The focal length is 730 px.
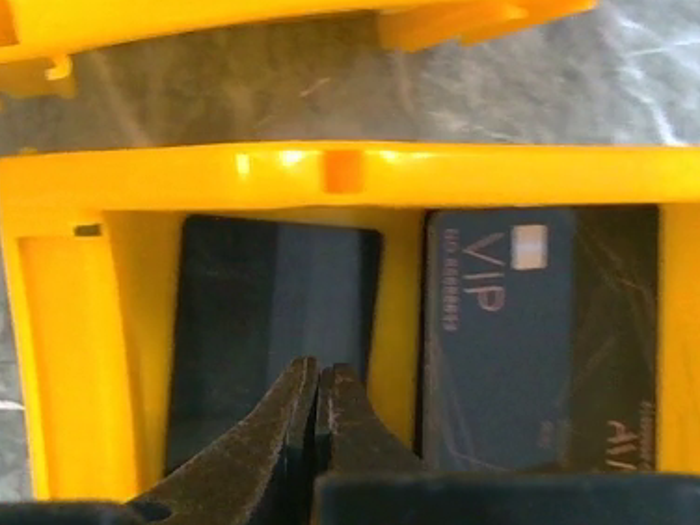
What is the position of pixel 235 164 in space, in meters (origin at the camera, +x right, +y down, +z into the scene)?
(-0.017, -0.015, 0.110)

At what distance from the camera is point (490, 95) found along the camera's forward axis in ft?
0.679

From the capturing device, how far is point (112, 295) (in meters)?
0.140

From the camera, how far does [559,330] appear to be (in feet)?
0.622

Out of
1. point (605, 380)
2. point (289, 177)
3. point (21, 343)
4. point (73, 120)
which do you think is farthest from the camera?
point (605, 380)

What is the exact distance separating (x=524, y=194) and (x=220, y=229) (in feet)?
0.281

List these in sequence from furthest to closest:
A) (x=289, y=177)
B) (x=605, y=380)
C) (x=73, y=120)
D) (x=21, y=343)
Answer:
(x=605, y=380), (x=73, y=120), (x=21, y=343), (x=289, y=177)

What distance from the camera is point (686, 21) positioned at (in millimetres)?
225

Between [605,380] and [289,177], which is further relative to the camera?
[605,380]

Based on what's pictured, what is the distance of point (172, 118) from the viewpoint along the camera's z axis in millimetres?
180

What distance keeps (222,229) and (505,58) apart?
0.093m

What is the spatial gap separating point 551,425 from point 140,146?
5.04 inches

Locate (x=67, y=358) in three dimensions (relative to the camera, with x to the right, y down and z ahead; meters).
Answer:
(-0.056, 0.019, 0.145)

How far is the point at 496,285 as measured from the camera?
0.181 metres

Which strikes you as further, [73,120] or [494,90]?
[494,90]

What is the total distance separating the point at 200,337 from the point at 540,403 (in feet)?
0.296

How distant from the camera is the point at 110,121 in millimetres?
176

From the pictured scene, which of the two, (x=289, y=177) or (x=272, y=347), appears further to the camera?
(x=272, y=347)

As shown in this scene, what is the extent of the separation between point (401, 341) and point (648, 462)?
8.1 cm

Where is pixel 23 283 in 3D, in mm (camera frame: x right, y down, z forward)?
(-63, 4, 141)

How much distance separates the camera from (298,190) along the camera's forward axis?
0.112 metres

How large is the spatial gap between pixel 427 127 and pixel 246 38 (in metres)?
0.054

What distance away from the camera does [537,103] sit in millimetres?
212
